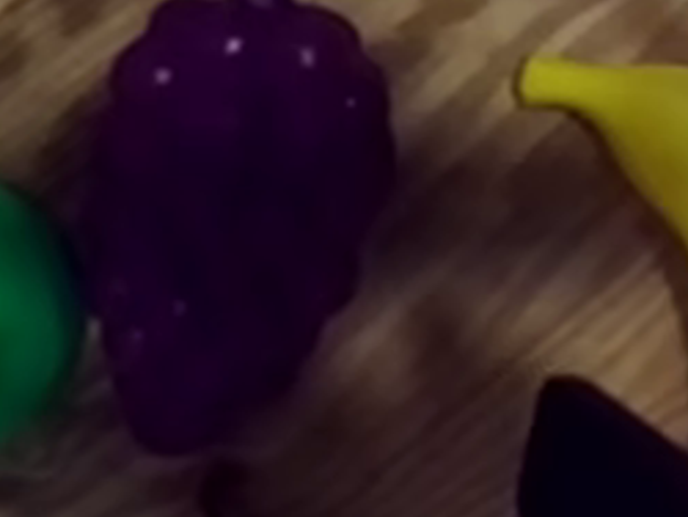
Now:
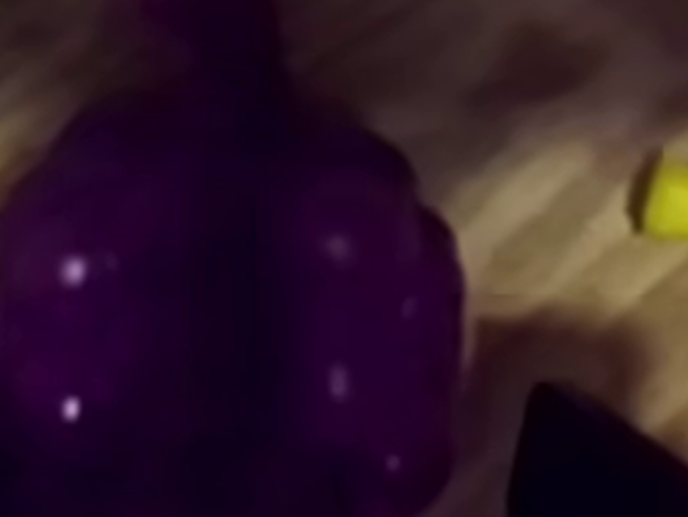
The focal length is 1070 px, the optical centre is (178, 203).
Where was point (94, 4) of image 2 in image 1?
out of view
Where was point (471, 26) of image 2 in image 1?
out of view
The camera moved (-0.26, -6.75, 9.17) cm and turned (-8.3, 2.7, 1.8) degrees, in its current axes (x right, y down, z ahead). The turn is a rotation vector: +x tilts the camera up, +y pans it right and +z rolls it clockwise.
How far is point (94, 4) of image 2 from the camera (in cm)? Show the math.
In image 1: out of view, so can't triangulate
Depth ≈ 16.4 cm
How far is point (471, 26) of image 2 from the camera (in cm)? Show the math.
In image 1: out of view, so can't triangulate
Depth ≈ 15.6 cm
